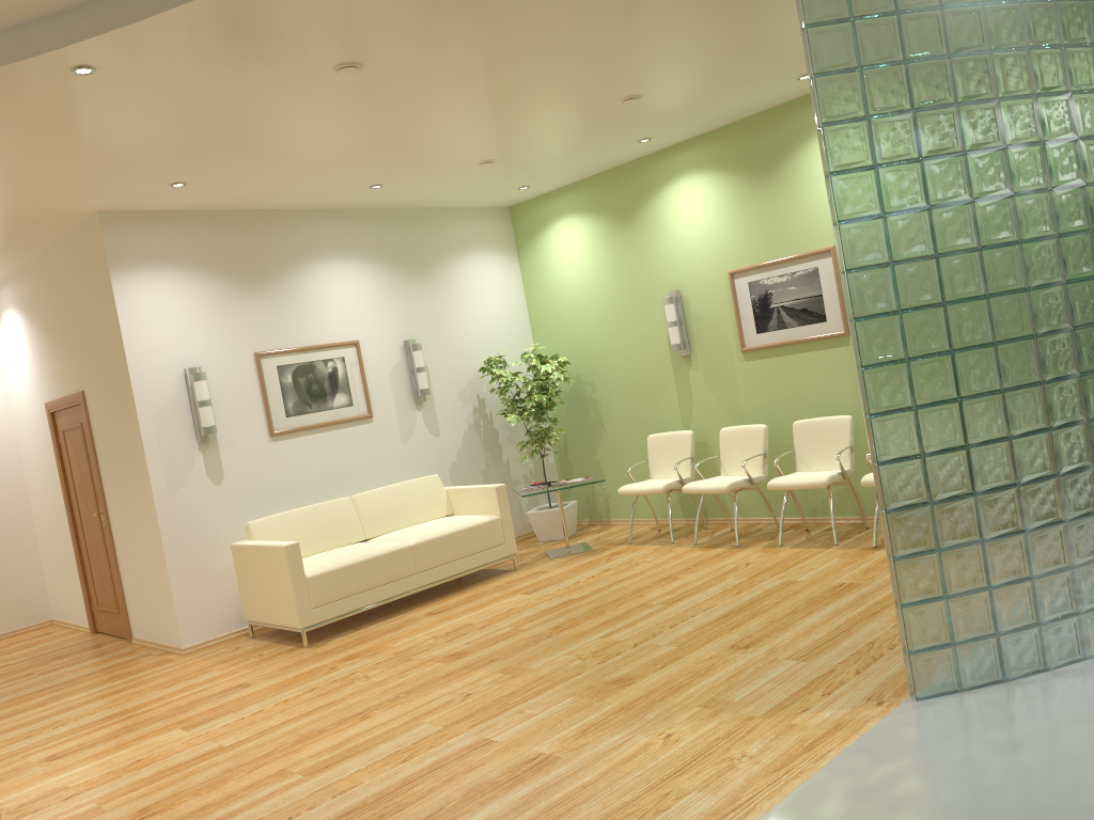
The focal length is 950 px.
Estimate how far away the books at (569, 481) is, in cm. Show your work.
Edge pixels: (550, 485), (593, 478)
Physical span: about 38.6 cm
Span in pixels = sqrt((593 - 550)^2 + (485 - 478)^2) = 44 px
Distance from the camera = focal length * physical span / span in pixels = 950 * 38.6 / 44 = 833.4 cm
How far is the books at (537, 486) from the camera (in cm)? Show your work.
Edge pixels: (520, 491), (558, 482)
Physical span: about 34.9 cm
Span in pixels = sqrt((558 - 520)^2 + (491 - 482)^2) = 39 px
Distance from the camera = focal length * physical span / span in pixels = 950 * 34.9 / 39 = 850.1 cm
